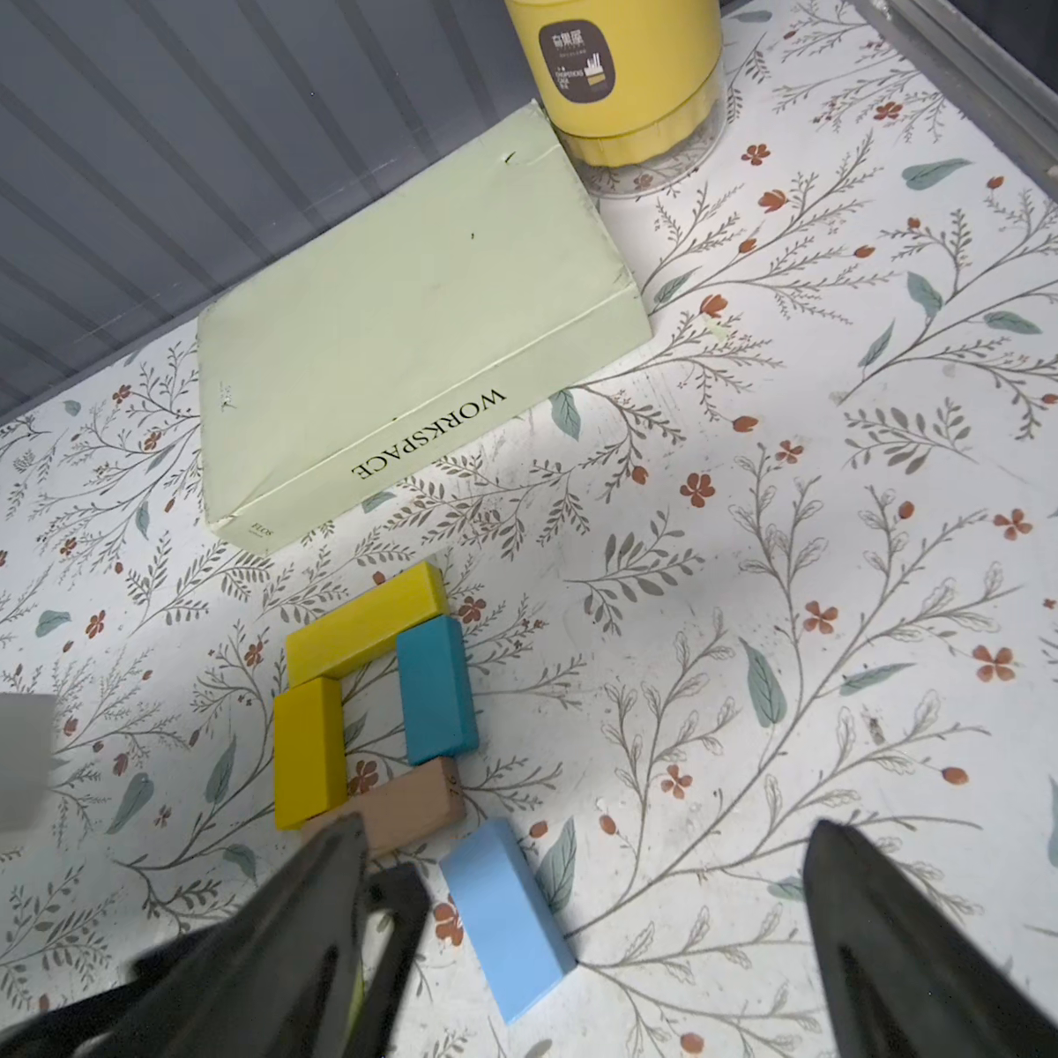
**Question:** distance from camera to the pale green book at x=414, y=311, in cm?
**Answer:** 35 centimetres

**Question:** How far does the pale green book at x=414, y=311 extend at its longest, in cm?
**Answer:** 27 centimetres

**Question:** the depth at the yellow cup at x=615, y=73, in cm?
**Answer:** 32 centimetres

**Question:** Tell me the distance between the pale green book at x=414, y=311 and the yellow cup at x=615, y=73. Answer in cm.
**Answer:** 16 centimetres

